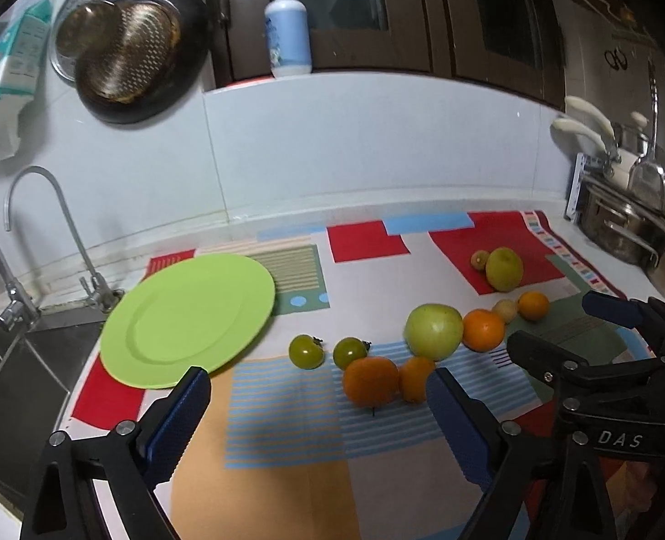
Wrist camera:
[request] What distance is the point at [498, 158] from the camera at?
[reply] roughly 42.3 centimeters
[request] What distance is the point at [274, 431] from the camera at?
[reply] roughly 17.8 centimeters
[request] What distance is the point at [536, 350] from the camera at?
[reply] roughly 10.7 centimeters
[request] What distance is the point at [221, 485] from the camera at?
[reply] roughly 13.8 centimeters
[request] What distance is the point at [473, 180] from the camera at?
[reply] roughly 44.4 centimeters
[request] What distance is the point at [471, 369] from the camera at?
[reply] roughly 21.1 centimeters
